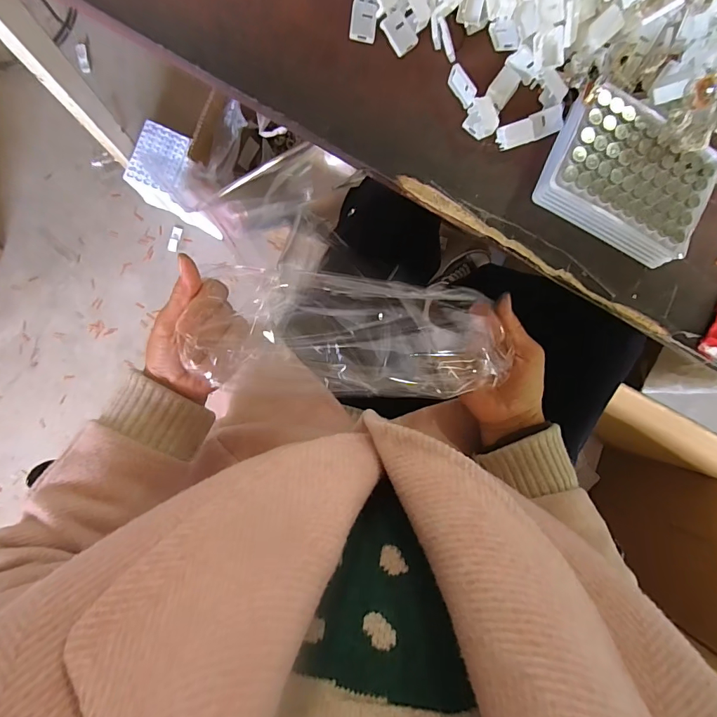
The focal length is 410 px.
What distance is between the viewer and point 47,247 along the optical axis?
954mm

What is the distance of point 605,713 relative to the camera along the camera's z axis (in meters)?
0.14

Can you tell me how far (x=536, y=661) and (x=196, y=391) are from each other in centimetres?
30.0

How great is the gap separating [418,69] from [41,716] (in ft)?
1.41

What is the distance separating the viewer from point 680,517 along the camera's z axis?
0.80 meters

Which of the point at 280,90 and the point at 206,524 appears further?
the point at 280,90

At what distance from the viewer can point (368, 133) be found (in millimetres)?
327

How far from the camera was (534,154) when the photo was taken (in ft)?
1.12

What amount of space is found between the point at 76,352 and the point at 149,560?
38.90 inches

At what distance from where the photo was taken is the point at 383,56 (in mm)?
327

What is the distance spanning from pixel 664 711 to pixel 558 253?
30.1cm

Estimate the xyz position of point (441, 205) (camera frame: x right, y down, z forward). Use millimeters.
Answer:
(68, -124, 338)

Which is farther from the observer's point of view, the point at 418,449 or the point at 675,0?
the point at 675,0

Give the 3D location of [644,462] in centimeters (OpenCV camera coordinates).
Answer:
(67.9, 24.8, 96.3)

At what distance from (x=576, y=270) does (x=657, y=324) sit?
3.63 inches

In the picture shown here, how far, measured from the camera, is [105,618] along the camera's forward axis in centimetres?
16.2

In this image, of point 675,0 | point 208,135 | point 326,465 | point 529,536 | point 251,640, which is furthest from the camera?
point 208,135

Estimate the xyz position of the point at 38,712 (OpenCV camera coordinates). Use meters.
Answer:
(-0.110, 0.123, 0.145)

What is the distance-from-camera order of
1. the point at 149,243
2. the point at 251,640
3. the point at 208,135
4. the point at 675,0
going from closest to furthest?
the point at 251,640 < the point at 675,0 < the point at 208,135 < the point at 149,243

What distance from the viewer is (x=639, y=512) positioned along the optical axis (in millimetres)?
874

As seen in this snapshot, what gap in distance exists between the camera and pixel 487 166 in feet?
1.11

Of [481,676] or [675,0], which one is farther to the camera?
[675,0]
